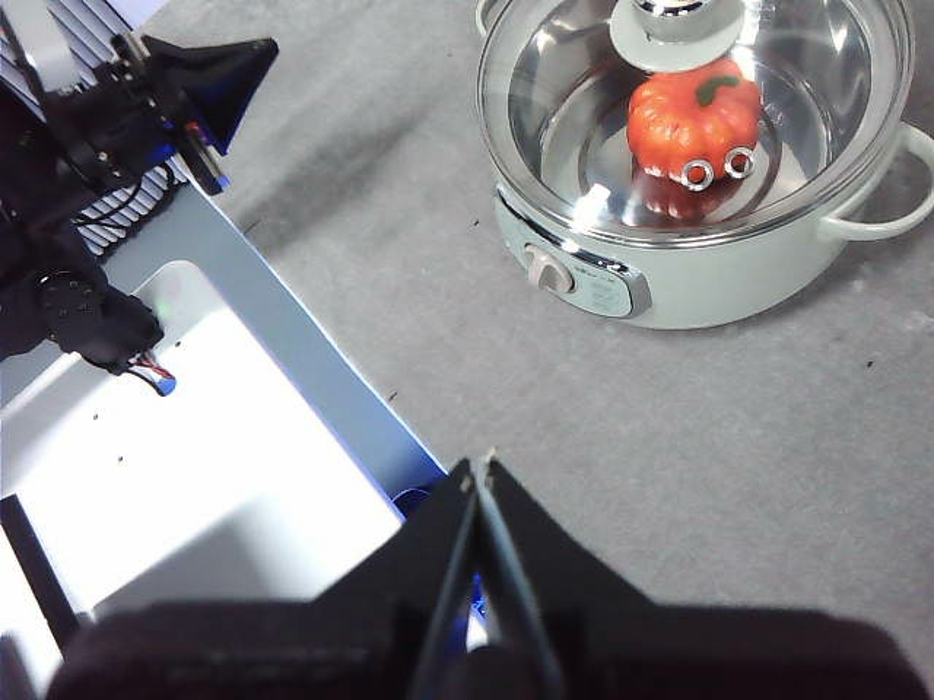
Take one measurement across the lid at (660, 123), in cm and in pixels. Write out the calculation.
Actual span ~ 22.4 cm
Endpoints: (483, 123), (896, 123)
Apparent span = 896 - 483 = 413 px
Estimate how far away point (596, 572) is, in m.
0.087
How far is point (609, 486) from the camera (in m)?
0.441
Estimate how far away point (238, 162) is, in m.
0.624
